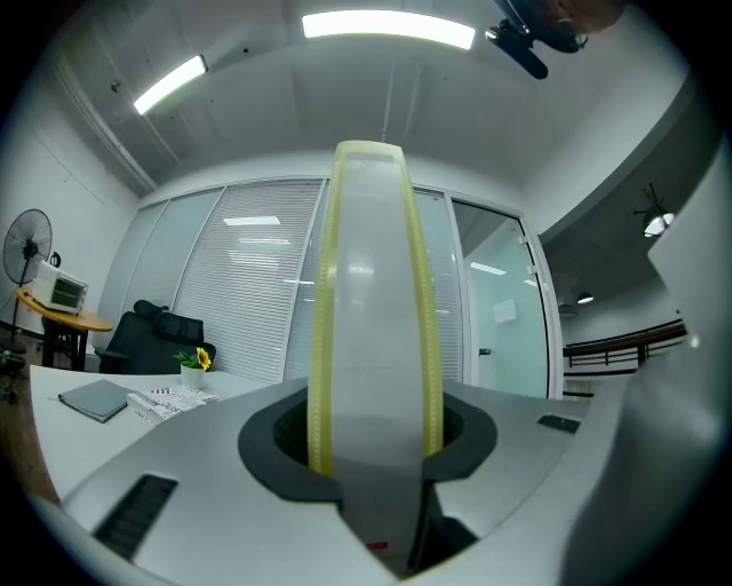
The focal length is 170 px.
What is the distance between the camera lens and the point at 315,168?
142.4 centimetres

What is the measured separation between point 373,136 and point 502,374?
2.878m

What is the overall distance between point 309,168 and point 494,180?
6.622 ft

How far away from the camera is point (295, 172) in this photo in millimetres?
1408

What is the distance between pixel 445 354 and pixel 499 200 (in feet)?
5.414

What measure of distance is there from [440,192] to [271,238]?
4.835ft

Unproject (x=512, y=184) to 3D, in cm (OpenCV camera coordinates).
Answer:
(178.5, -127.9, 150.3)

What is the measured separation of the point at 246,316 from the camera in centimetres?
96.8

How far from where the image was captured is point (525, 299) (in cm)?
129.7

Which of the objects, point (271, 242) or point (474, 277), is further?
point (474, 277)

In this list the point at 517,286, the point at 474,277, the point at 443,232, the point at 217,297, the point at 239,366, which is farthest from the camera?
the point at 474,277

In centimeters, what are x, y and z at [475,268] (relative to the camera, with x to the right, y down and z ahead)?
(136.6, -27.6, 191.9)

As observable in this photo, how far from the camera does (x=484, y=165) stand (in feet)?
5.104

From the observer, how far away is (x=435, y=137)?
162.2cm

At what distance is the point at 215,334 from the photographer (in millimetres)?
916

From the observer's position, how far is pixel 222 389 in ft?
1.850

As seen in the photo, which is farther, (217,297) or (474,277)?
(474,277)
